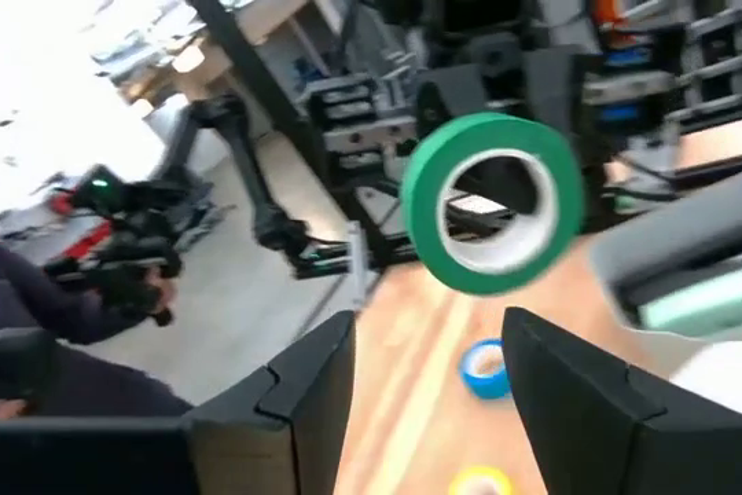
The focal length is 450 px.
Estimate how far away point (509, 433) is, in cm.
42.5
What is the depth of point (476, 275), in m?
0.171
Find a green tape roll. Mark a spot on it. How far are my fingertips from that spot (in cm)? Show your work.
Where the fingertips would meet: at (429, 326), depth: about 10.9 cm
Green tape roll: at (485, 267), depth: about 17.2 cm
Ahead = object depth - fingertip depth = 17.2 - 10.9 = 6.3 cm
Right of the fingertips: about 2.8 cm
Down from the fingertips: about -1.2 cm
Straight-line distance = sqrt(ahead^2 + right^2 + down^2) = sqrt(6.3^2 + 2.8^2 + (-1.2)^2) = 7.0 cm
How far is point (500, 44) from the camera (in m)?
0.215
